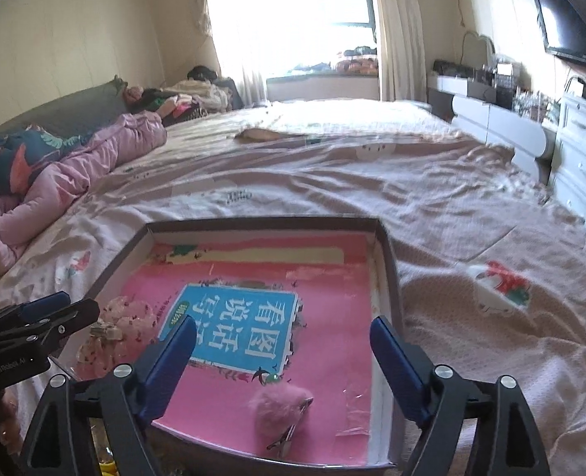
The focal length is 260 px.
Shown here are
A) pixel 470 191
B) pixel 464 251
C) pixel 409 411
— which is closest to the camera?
pixel 409 411

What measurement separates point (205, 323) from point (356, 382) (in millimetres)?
138

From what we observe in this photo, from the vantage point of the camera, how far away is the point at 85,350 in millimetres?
168

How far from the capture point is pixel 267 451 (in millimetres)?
119

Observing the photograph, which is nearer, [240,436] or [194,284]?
[240,436]

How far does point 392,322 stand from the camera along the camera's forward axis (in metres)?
0.170

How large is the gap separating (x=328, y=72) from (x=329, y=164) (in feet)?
7.924

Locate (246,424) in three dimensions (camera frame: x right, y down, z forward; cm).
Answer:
(-3.1, 12.7, 13.8)

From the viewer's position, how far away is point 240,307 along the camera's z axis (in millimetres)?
221

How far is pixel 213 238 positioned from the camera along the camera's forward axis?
304mm

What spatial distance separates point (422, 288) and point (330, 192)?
21.7 centimetres

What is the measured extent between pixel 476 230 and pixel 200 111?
2.165m

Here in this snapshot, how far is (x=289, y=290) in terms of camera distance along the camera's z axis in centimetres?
23.6

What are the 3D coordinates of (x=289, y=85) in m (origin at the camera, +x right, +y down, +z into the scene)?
(-0.026, -1.642, 2.383)

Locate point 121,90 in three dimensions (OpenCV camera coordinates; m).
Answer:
(-1.449, -1.308, 1.542)

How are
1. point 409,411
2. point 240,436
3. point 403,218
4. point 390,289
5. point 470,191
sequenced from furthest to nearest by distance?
point 470,191
point 403,218
point 390,289
point 240,436
point 409,411

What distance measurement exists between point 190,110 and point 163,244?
1.924 metres

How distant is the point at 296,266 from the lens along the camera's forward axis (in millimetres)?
262

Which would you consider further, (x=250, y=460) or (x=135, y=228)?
(x=135, y=228)

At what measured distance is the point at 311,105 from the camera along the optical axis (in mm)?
1317

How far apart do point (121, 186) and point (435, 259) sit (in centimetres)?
74.5

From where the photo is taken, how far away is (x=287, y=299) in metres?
0.226

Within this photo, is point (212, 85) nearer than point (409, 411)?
No
